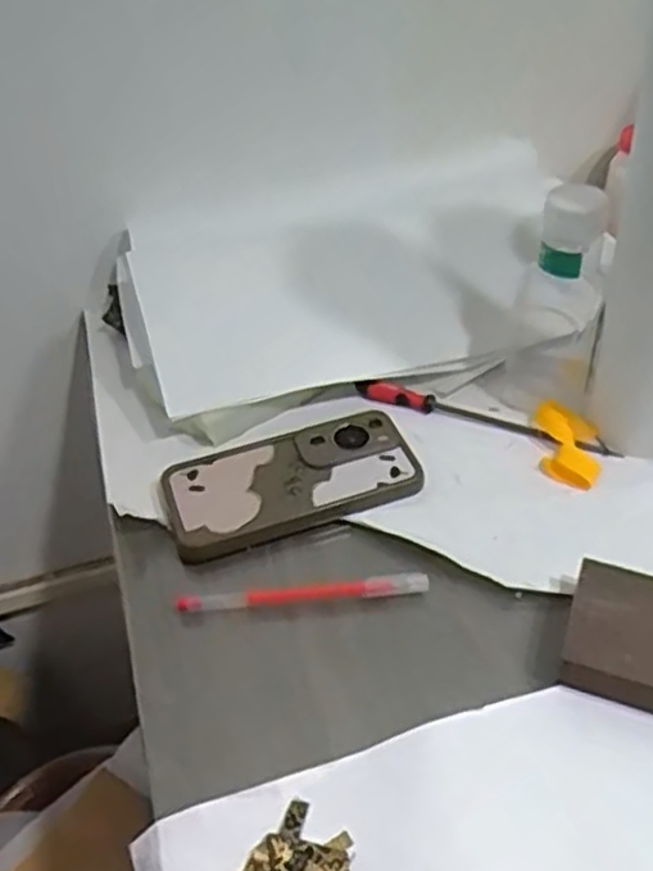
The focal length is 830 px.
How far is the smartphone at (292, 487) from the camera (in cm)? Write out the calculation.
Opposite edges: (168, 520), (410, 448)
Physical size across the line of sight ~ 16.7 cm
Apparent size = sqrt((410 - 168)**2 + (520 - 448)**2) = 252 px
Distance from the camera = focal length * physical size / apparent size = 830 * 16.7 / 252 = 55.0 cm
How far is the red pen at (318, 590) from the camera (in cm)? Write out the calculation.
Opposite edges: (177, 609), (429, 582)
Physical size across the line of sight ~ 14.8 cm
Apparent size = sqrt((429 - 177)**2 + (609 - 582)**2) = 253 px
Distance from the camera = focal length * physical size / apparent size = 830 * 14.8 / 253 = 48.6 cm
